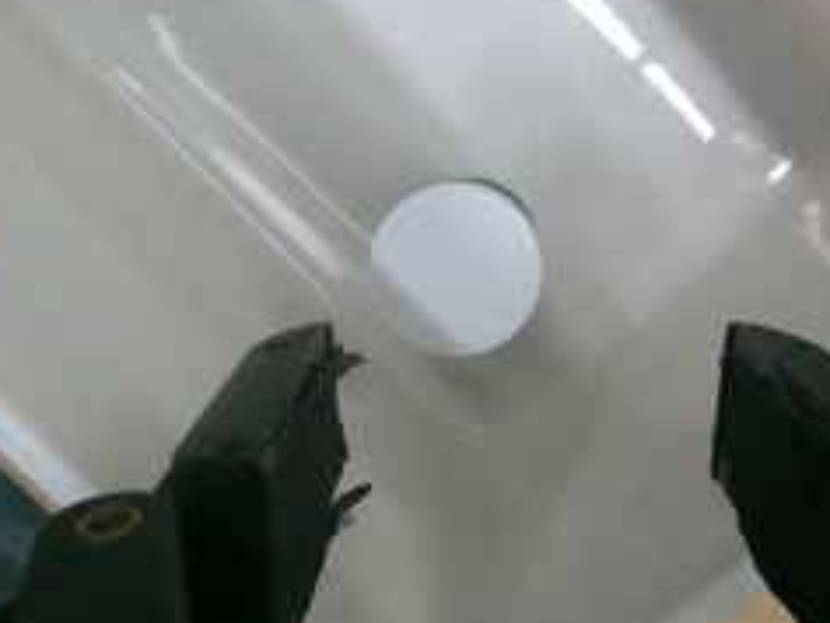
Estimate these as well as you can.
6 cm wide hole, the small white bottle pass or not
Yep
